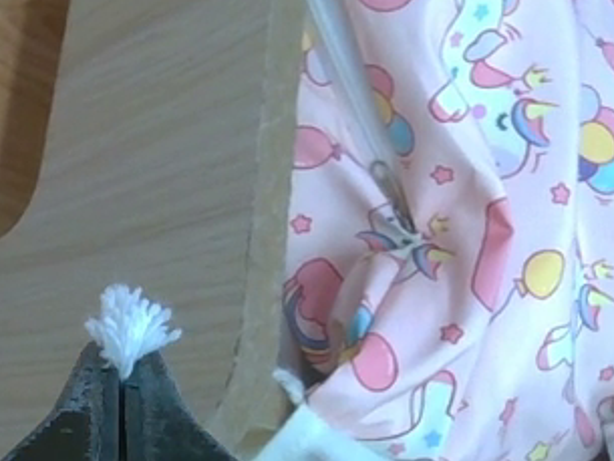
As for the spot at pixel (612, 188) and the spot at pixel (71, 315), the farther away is the spot at pixel (612, 188).
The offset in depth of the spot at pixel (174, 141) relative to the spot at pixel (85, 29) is -0.05 m.
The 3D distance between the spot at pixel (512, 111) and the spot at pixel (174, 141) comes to 0.10 m.
